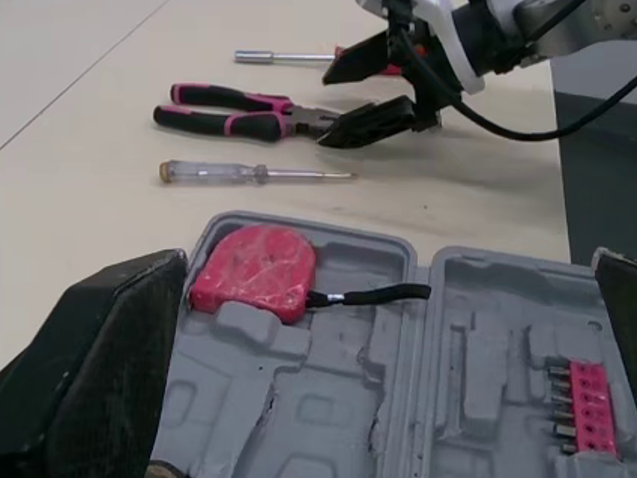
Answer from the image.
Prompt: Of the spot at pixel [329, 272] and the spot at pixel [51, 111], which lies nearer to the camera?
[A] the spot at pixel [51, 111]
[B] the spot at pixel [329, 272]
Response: [B]

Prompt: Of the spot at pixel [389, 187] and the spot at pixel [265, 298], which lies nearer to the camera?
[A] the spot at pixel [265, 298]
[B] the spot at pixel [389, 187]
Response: [A]

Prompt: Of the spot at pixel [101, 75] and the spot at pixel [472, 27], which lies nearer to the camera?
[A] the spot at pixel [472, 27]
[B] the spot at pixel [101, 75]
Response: [A]

